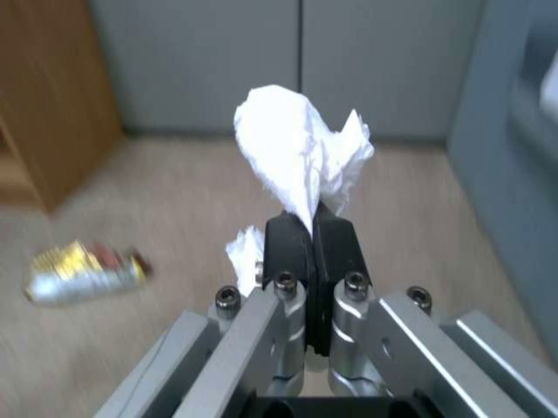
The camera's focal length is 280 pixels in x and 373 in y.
[request] Which is at a greater distance from the camera, the wooden cabinet at column 52, row 99 or the crumpled white tissue at column 301, row 148?
[reply] The wooden cabinet.
[request] depth of the shiny wrapper at column 84, row 278
[reply] Approximately 52.3 centimeters.
[request] I need to know which of the spot at pixel column 209, row 20 and the spot at pixel column 34, row 188 is farther from the camera.
[reply] The spot at pixel column 209, row 20.
[request] Is the distance from the camera to the spot at pixel column 476, row 57 smaller than the distance from the camera to the spot at pixel column 441, row 118? (yes/no)
[reply] Yes.
[request] Does the carpet at column 174, row 197 lie beyond 180 centimeters of the camera? (yes/no)
[reply] No.
[request] Between the spot at pixel column 163, row 74 and the spot at pixel column 77, row 304, what's closest to the camera?
[reply] The spot at pixel column 77, row 304.
